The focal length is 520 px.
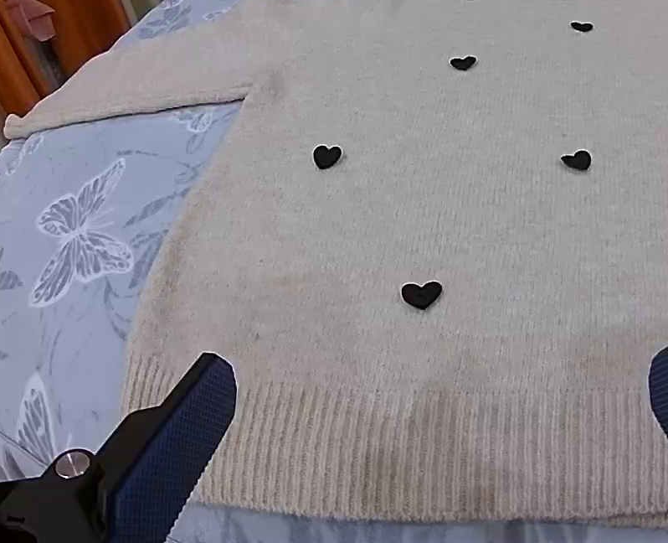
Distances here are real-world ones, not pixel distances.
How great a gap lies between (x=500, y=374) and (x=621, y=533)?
0.289ft

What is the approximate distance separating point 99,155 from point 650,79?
452 millimetres

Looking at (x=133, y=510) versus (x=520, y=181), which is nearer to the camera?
(x=133, y=510)

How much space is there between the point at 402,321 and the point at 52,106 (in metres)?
0.490

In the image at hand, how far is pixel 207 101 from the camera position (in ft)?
1.351

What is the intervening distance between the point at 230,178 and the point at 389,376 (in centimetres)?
17.3

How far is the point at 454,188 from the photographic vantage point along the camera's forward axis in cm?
28.3

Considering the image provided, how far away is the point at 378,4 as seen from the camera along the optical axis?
17.05 inches

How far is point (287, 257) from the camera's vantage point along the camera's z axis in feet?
0.920

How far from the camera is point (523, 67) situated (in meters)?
0.339

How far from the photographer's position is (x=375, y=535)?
19.3cm

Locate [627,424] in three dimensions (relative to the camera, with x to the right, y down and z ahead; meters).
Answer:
(0.117, 0.067, 0.181)

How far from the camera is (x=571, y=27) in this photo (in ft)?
1.190

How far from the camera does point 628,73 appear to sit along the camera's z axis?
312 millimetres

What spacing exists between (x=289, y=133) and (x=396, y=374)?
191 mm

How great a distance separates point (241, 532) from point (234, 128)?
263mm

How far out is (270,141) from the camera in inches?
13.41

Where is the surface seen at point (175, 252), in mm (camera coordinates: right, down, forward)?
(-95, -9, 298)

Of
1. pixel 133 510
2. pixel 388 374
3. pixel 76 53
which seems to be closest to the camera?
pixel 133 510

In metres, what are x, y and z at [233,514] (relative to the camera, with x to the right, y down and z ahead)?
(-0.050, 0.110, 0.214)

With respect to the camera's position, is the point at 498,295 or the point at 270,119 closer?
the point at 498,295

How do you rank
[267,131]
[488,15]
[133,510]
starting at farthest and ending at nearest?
[488,15]
[267,131]
[133,510]
